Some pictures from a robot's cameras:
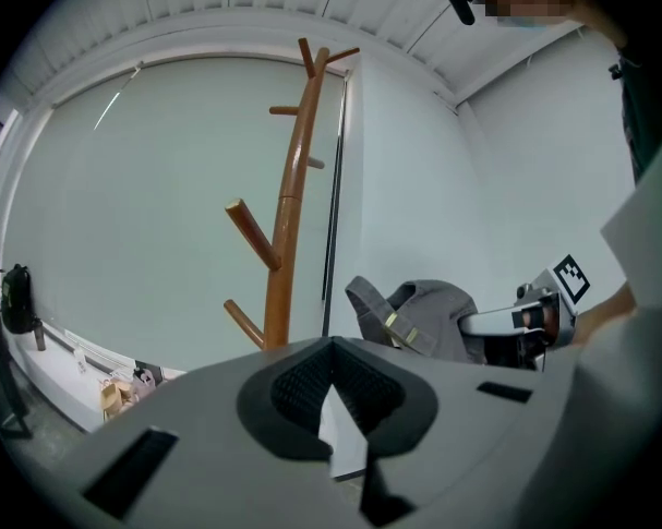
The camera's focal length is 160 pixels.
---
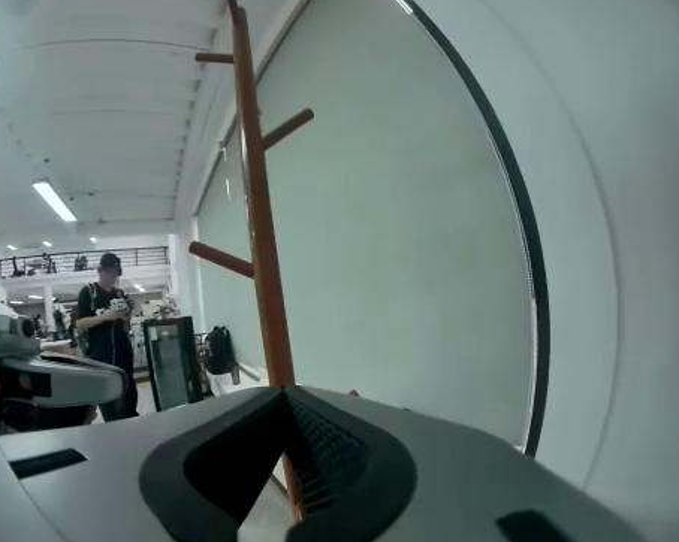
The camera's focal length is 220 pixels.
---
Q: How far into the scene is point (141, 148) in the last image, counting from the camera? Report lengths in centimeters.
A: 170.1 centimetres
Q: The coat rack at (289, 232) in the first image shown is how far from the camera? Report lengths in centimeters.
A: 18.8 centimetres
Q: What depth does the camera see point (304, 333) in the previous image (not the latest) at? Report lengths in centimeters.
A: 70.3 centimetres
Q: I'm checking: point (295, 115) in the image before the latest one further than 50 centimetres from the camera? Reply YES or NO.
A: NO
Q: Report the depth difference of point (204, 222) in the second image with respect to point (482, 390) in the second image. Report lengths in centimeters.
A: 198.2 centimetres
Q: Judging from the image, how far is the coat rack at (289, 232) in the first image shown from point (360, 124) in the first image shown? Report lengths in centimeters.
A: 74.3 centimetres
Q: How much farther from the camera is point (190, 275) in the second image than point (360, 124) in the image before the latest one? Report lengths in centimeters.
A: 226.7 centimetres
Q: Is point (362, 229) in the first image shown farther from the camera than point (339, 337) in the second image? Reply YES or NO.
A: NO
